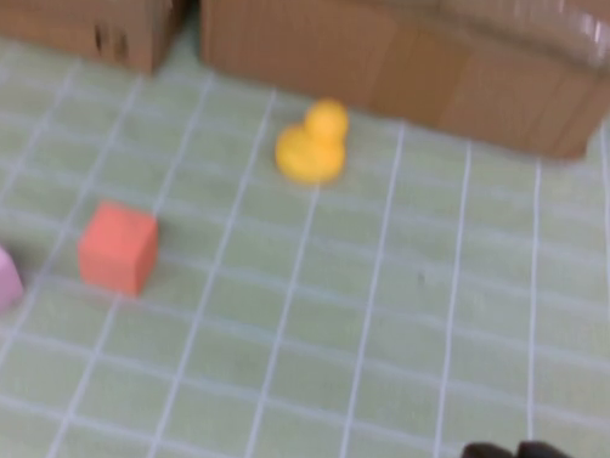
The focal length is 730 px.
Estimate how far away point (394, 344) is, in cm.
42.7
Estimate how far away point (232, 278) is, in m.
0.444
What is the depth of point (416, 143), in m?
0.522
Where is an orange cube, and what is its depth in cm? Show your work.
Position in the image: (119, 248)
Edges: (105, 288), (131, 209)
Size in the image = sqrt((131 - 105)**2 + (288 - 209)**2) = 83 px
True size ~ 4.8 cm
Depth = focal length * true size / size in the image = 730 * 4.8 / 83 = 42.2 cm
